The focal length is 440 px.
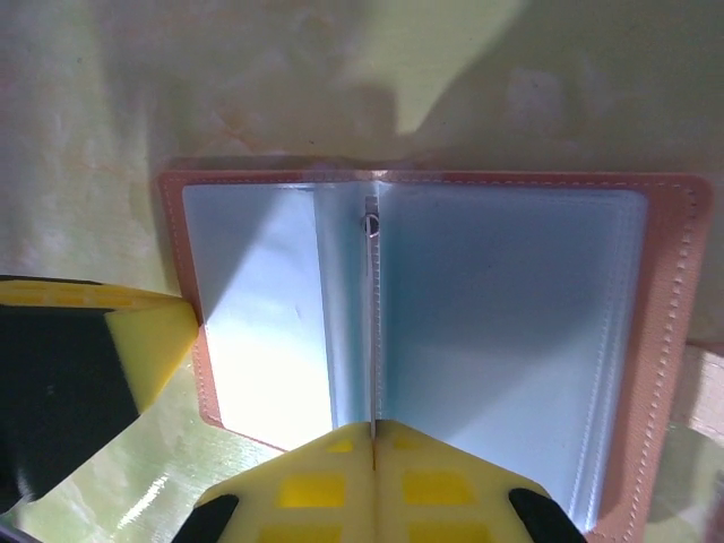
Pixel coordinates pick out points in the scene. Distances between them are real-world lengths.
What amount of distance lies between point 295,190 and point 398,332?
5.4 centimetres

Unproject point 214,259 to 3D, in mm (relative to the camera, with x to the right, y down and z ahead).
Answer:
(-54, -4, 156)

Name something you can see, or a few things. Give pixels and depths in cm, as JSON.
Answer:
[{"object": "thin leaf", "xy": [372, 328], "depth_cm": 14.0}]

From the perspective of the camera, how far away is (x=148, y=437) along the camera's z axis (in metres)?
0.21

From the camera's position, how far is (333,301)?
0.458 ft

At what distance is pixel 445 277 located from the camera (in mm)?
126

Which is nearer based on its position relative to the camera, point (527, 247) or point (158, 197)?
point (527, 247)

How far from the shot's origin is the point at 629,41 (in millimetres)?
95

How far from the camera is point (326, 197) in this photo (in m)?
0.13

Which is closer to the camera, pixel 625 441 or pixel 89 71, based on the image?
pixel 625 441

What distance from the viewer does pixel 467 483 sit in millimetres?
68

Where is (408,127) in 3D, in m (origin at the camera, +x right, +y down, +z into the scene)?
(0.012, -0.039, 0.119)

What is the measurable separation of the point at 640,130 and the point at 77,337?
0.15 m

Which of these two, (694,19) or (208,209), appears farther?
(208,209)

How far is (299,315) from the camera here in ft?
0.48

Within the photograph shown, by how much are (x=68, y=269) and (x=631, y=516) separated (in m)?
0.24

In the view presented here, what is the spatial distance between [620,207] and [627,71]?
3.0 cm

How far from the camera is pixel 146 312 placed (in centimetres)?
14.0
